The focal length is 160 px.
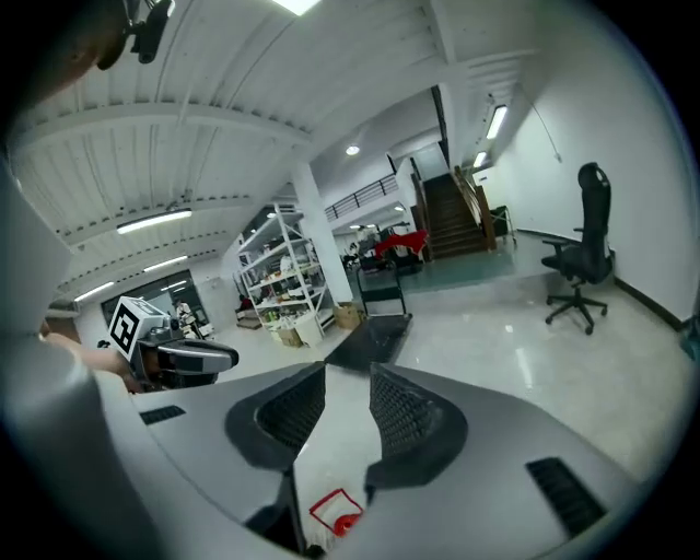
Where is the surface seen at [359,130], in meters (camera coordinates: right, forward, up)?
(0.489, 4.894, 5.741)

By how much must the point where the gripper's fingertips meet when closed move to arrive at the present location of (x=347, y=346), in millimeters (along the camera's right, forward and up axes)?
(17, 1466, -565)

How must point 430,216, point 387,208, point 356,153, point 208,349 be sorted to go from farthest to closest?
point 387,208 → point 356,153 → point 430,216 → point 208,349

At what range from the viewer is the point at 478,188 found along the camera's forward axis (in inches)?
93.95

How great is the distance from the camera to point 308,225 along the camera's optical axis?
7.822 ft

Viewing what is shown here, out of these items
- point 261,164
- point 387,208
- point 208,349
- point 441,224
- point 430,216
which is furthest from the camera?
point 387,208

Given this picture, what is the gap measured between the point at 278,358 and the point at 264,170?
3.051m

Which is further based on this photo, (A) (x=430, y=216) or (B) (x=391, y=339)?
(A) (x=430, y=216)

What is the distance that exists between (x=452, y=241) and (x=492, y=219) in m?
1.010

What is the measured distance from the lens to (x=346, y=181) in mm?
7996

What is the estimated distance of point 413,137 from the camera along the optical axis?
19.229 feet

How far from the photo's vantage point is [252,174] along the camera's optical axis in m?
2.320

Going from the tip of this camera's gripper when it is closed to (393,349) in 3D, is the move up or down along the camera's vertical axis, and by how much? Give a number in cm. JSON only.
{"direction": "down", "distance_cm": 49.5}

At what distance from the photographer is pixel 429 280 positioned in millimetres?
2300

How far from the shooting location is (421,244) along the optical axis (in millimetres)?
2620

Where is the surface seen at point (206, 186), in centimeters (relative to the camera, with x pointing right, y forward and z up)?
(-228.8, 198.6, 158.9)

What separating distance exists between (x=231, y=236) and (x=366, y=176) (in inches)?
265.62

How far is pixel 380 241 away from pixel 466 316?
351.0 centimetres

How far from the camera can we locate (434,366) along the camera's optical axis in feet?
3.687

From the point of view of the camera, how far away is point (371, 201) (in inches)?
294.78

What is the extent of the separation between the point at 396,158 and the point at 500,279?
8898 mm

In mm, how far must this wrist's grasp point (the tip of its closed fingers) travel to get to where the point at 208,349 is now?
198

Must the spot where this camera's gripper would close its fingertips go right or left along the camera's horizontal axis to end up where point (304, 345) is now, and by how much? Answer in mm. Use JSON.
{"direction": "left", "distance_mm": 593}

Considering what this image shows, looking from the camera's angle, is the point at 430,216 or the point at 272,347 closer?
the point at 272,347

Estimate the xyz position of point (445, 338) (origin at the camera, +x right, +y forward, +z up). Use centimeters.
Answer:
(93.6, 138.1, -51.8)

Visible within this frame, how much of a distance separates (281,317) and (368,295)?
2151 mm

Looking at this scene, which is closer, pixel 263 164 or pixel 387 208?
pixel 263 164
